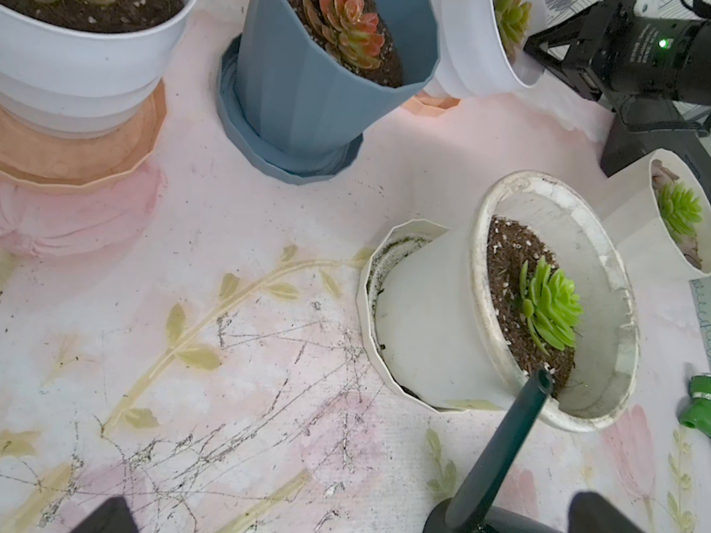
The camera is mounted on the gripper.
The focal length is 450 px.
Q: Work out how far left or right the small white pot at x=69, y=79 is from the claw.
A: left: 14.3 cm
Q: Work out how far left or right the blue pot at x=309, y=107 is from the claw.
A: left: 2.9 cm
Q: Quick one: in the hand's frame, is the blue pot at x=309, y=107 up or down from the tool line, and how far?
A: up: 3.9 cm
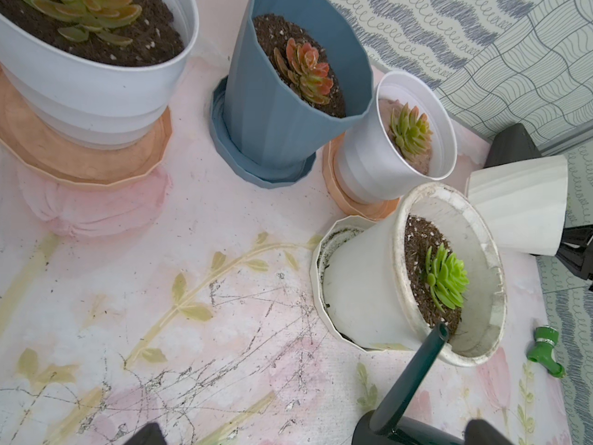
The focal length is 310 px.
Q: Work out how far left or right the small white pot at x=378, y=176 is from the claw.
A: right: 7.3 cm
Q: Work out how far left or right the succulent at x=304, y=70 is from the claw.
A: left: 1.0 cm
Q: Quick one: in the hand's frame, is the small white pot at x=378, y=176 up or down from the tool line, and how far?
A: up: 0.9 cm
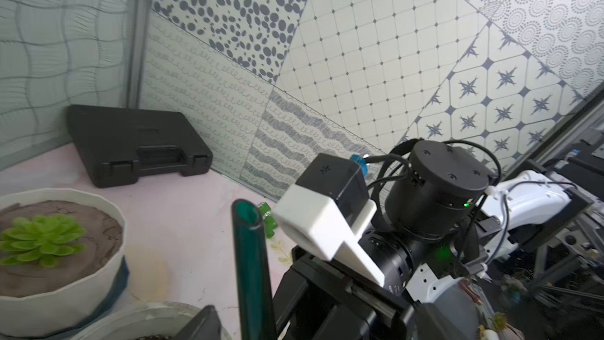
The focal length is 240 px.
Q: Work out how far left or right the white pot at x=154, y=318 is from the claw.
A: left: 17.4 cm
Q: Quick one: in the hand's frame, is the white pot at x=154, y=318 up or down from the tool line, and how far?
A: down: 14.3 cm
